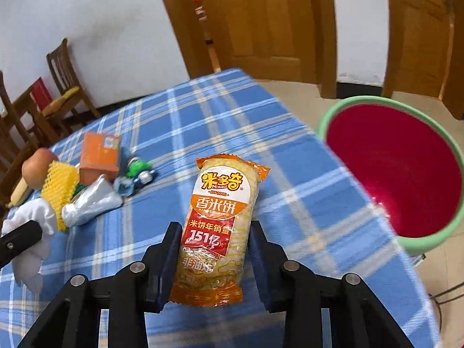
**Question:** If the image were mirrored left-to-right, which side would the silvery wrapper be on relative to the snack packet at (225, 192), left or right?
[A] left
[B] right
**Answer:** B

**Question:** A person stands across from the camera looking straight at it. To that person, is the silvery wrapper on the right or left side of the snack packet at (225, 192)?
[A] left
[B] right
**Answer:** B

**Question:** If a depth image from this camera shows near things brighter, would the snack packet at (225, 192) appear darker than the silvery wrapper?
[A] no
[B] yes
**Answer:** A

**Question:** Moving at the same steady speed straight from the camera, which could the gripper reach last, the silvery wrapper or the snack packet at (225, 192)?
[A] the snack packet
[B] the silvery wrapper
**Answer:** B

